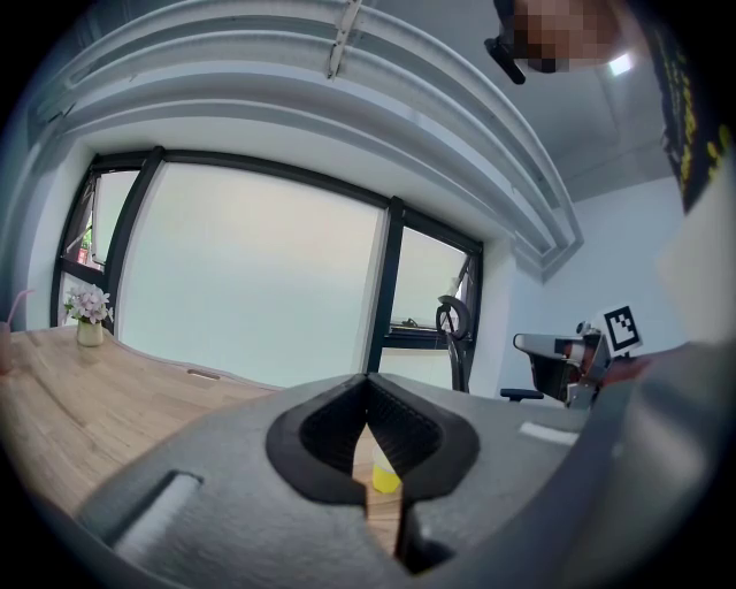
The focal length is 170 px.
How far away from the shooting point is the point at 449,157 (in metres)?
0.84

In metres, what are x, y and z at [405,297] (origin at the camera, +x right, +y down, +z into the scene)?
(0.266, 0.030, 1.206)

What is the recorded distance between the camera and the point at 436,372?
4.026 feet

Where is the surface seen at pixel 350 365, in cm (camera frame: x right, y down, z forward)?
(-10.6, 43.9, 100.5)

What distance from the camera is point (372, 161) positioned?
755 millimetres

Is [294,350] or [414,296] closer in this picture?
[294,350]

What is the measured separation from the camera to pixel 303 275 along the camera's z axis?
0.92 metres

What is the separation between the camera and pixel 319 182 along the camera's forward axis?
0.90m

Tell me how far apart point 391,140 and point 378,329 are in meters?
1.06

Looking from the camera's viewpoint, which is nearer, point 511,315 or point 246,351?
point 246,351

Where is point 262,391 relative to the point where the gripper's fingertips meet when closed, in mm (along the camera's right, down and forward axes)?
(-333, 253, 339)

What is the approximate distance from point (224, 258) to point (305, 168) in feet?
2.21

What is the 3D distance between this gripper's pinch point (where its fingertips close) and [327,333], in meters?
0.90

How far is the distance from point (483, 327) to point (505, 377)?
0.45 metres

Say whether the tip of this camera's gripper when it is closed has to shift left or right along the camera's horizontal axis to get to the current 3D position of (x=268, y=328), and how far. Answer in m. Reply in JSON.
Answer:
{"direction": "left", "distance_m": 0.532}

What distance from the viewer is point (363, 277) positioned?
1.05 meters

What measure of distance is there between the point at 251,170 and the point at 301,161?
1.052 ft

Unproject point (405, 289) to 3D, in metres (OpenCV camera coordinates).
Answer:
(0.266, -0.027, 1.206)

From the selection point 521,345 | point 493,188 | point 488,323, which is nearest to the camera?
point 521,345

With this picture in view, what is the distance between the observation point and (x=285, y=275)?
2.888 ft

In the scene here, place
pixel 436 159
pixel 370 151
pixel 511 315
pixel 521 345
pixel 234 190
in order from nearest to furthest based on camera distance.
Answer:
pixel 521 345
pixel 370 151
pixel 234 190
pixel 436 159
pixel 511 315

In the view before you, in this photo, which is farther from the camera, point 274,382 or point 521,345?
point 274,382

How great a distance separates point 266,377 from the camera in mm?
818

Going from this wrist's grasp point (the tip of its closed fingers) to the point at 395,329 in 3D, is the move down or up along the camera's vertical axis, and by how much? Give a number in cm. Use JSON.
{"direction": "down", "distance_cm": 17.0}

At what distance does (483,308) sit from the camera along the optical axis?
127.8cm

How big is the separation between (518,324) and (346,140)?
1735 mm

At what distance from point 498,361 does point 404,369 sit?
72.2cm
